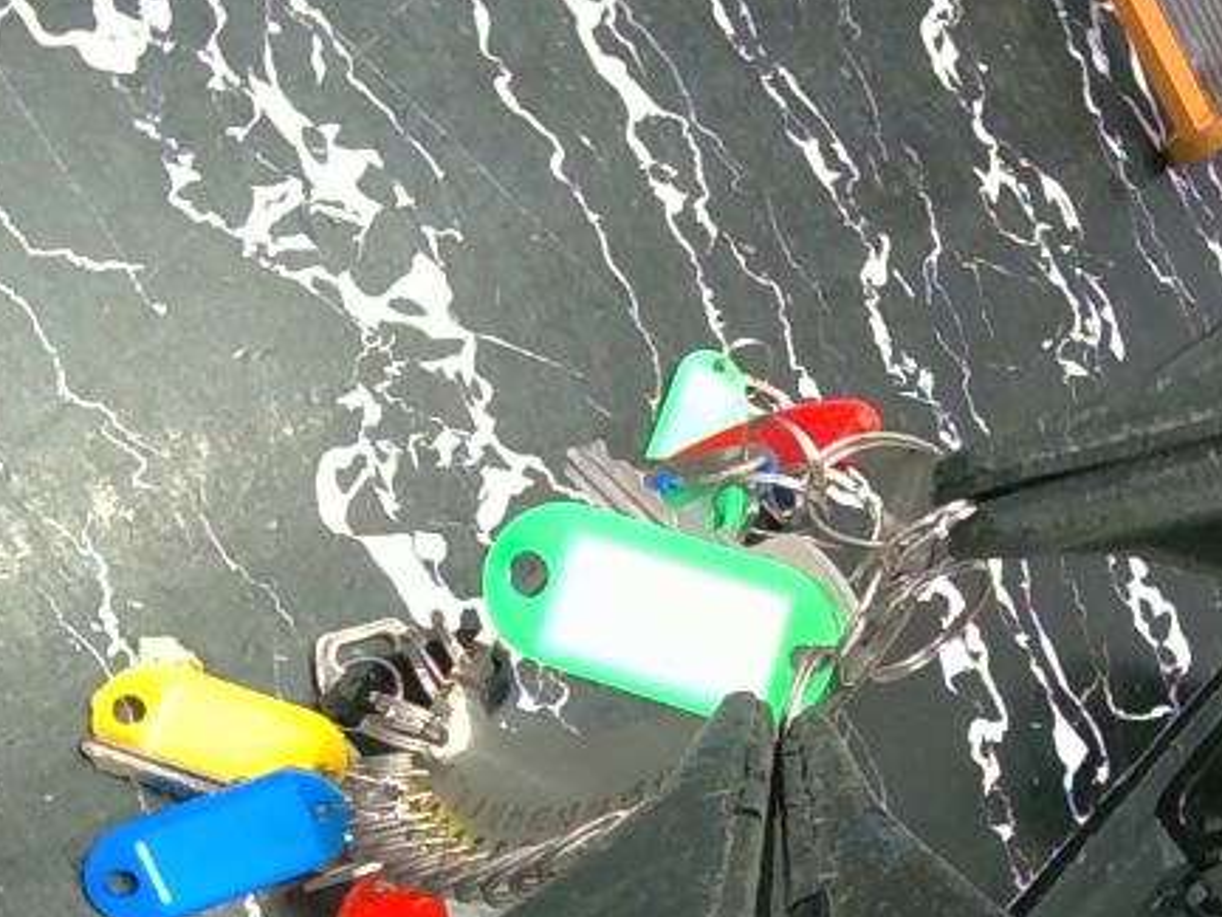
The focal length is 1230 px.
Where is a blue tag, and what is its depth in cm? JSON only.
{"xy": [246, 836], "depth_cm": 23.8}
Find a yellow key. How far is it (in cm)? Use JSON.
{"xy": [213, 729], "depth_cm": 24.3}
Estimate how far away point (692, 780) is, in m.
0.11
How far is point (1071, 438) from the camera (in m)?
0.14
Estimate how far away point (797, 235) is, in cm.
38.4
